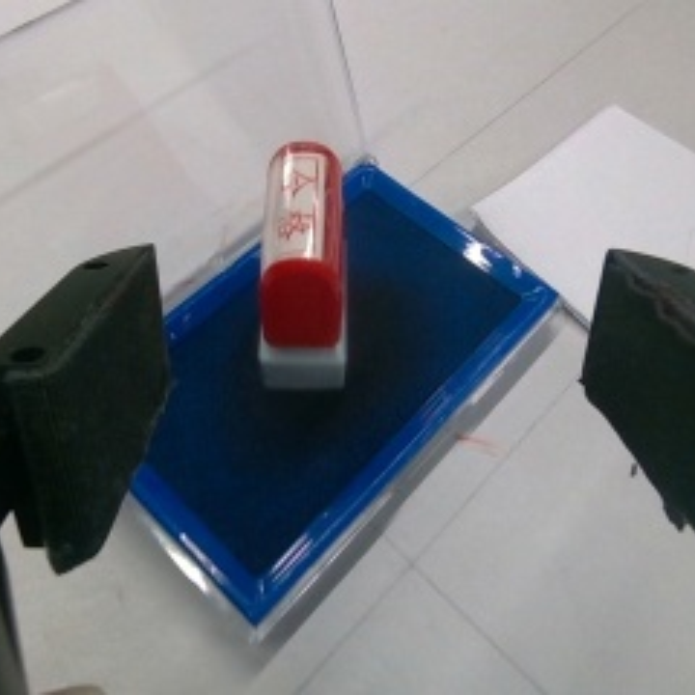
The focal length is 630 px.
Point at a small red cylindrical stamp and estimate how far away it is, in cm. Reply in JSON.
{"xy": [302, 212], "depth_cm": 15.1}
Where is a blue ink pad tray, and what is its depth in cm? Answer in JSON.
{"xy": [273, 470], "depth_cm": 16.8}
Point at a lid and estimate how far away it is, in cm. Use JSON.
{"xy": [82, 140], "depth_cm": 18.3}
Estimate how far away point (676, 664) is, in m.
0.16
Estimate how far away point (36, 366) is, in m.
0.07
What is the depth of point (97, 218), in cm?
20.2
